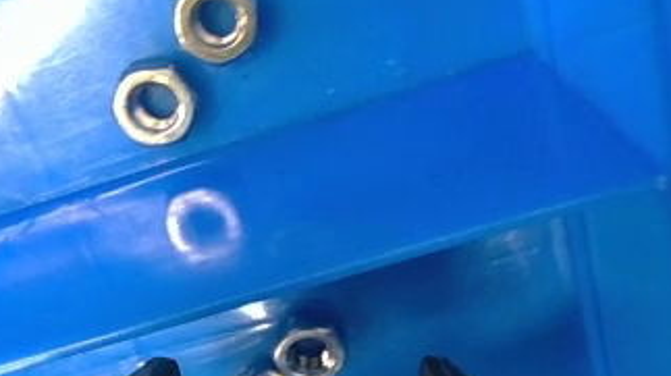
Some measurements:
tool tip to the tiny silver nut at 215,48, distance please
Answer in mm. Answer: 59 millimetres
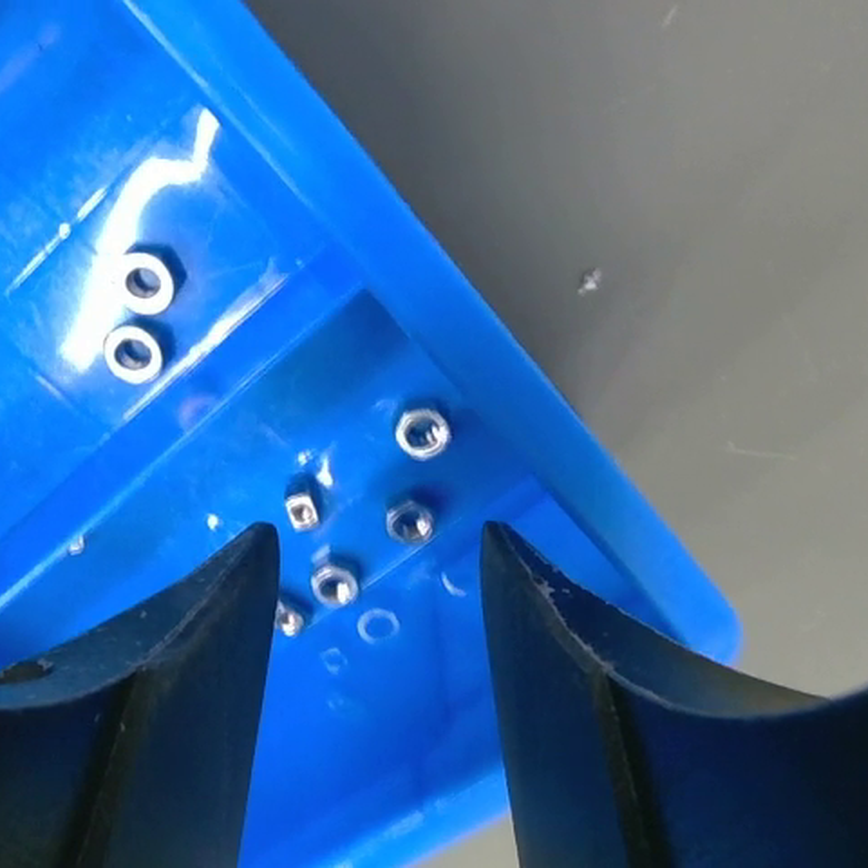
tool tip to the blue tray at 11,145, distance please
Answer in mm. Answer: 119 millimetres
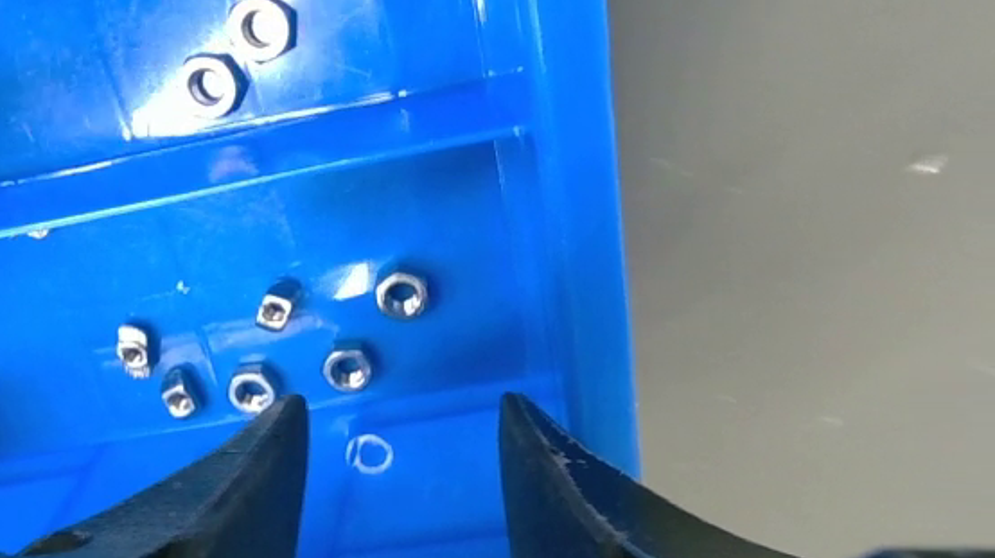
tool tip to the tiny silver nut at 345,366, distance please
Answer in mm. Answer: 49 millimetres
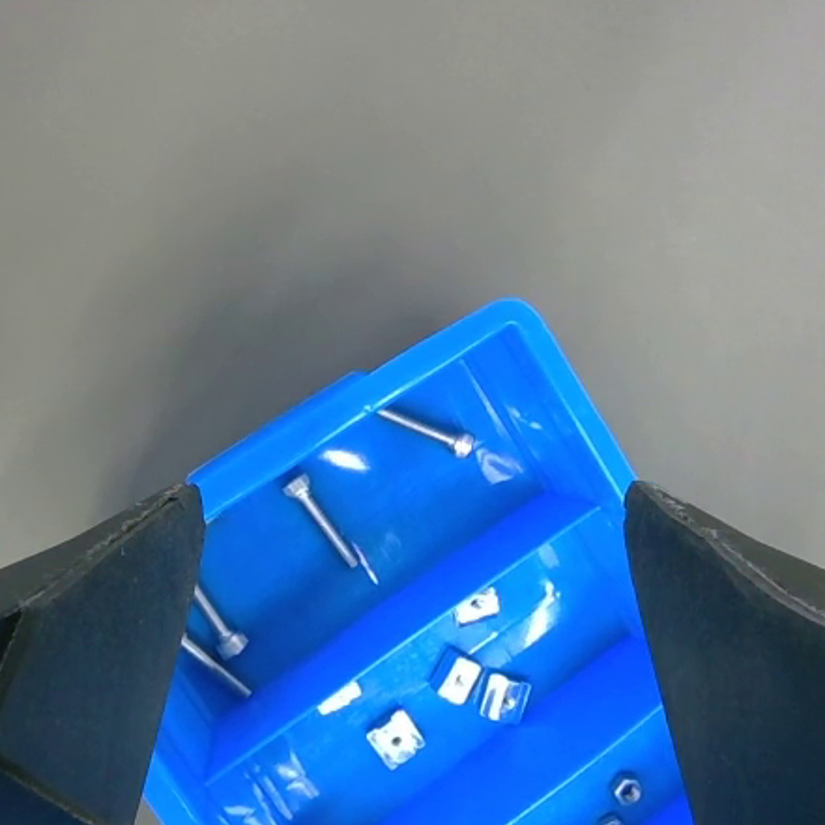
tool tip to the blue tray at 270,771, distance please
Answer in mm. Answer: 226 millimetres
